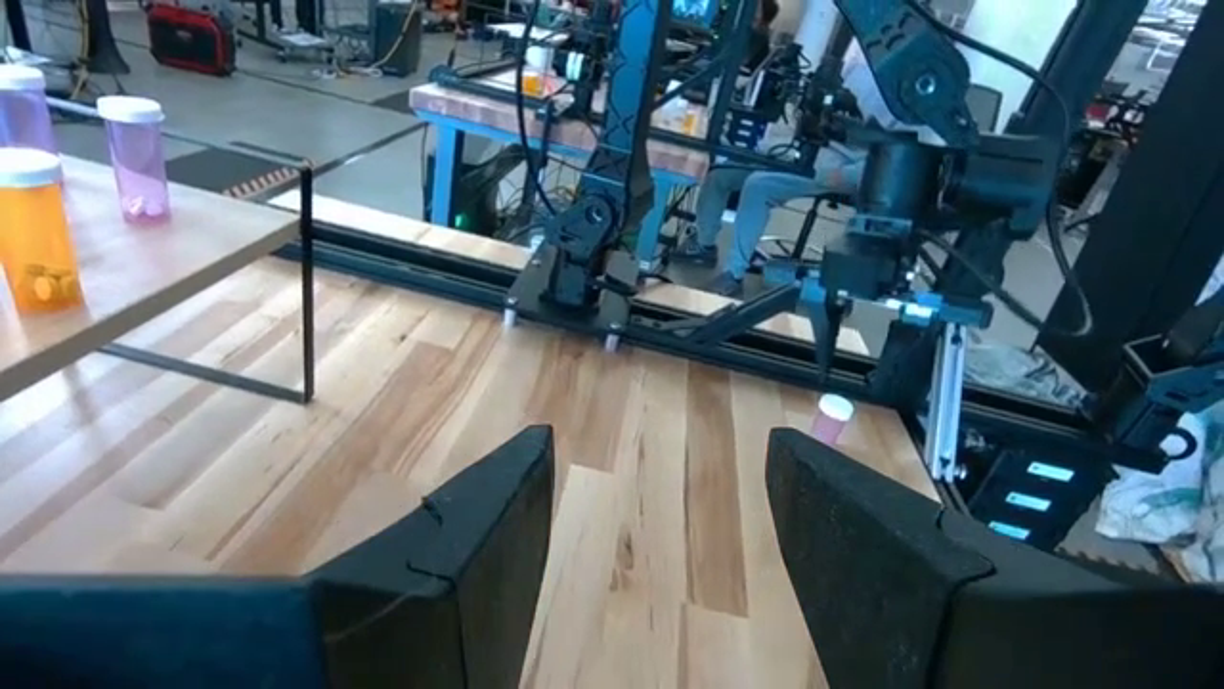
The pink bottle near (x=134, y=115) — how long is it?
2.7 inches or so.
